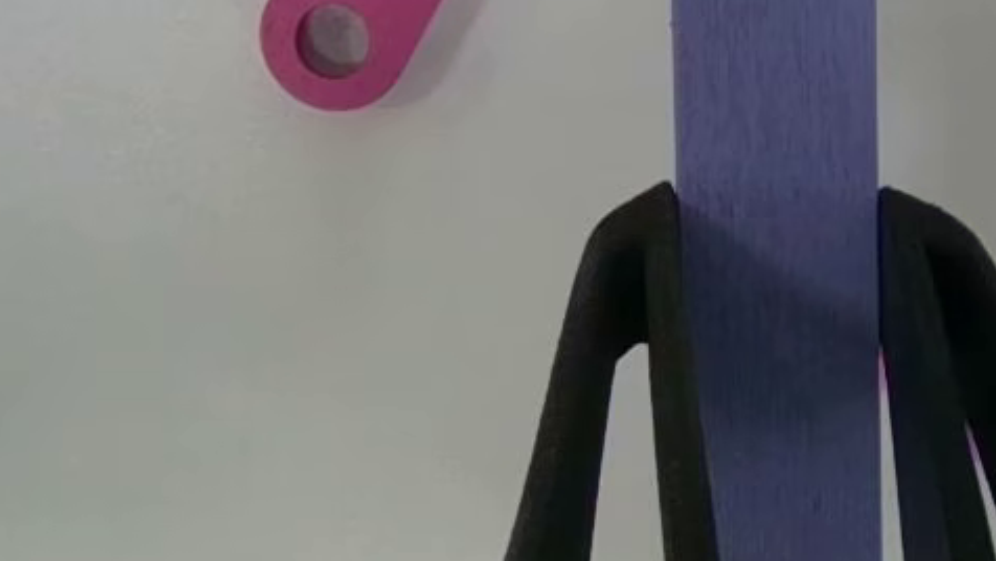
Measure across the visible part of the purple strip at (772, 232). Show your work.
Physical size ≈ 1.8 cm
Edges: (679, 233), (878, 231)
Size in the image = sqrt((878 - 679)^2 + (233 - 231)^2) = 199 px
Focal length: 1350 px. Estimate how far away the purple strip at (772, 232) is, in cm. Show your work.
Distance from the camera = focal length * physical size / size in the image = 1350 * 1.8 / 199 = 12.2 cm
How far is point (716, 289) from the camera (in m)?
0.12
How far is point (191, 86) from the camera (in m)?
0.17
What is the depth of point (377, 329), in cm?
17.7
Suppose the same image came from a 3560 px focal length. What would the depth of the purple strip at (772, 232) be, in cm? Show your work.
Distance from the camera = focal length * physical size / size in the image = 3560 * 1.8 / 199 = 32.2 cm
